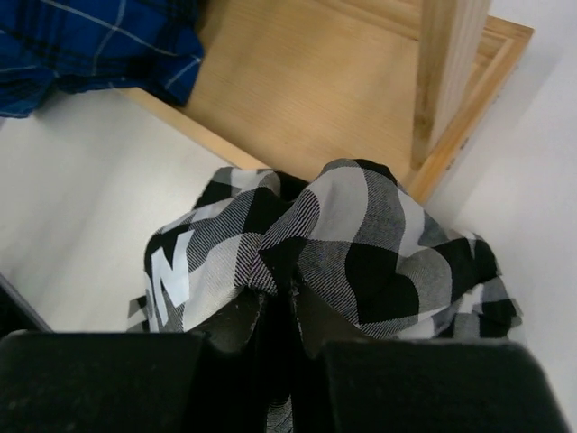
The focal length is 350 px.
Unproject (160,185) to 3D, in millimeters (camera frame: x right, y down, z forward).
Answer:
(-163, -43, 448)

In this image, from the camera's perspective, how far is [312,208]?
0.140m

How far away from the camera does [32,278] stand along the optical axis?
481 millimetres

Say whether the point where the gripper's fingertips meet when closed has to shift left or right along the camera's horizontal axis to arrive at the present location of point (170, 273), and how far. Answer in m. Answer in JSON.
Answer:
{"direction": "left", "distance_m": 0.044}

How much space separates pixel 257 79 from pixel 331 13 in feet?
0.382

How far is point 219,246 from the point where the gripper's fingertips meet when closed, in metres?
0.032

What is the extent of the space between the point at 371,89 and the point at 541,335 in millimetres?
282

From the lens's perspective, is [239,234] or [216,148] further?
[216,148]

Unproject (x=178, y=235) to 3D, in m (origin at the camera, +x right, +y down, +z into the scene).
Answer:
(-0.046, 0.007, 0.148)

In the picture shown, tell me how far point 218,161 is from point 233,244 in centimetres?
32.0

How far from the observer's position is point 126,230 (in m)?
0.449

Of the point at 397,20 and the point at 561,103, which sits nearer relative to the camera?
the point at 561,103

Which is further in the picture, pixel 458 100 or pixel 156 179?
pixel 156 179

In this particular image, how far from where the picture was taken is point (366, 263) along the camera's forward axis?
0.172 metres

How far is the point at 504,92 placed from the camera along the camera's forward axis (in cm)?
34.5

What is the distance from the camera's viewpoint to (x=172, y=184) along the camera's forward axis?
44.2 cm

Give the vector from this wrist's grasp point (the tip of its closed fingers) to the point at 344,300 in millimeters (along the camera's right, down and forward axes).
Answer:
(29, 16, 10)

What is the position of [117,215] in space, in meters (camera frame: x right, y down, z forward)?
(-0.223, -0.006, 0.459)

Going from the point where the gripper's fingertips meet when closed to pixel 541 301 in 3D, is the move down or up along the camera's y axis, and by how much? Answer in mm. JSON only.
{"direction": "down", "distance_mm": 51}

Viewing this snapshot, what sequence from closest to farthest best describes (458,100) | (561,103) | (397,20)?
(458,100), (561,103), (397,20)

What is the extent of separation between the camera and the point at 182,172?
441mm

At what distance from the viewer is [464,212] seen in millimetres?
333

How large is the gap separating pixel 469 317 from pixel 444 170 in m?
0.124

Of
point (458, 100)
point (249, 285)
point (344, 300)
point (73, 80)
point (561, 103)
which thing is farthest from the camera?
point (73, 80)

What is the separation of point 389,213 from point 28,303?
0.514m

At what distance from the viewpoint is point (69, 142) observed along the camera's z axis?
0.514 meters

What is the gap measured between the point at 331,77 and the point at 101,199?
1.108 ft
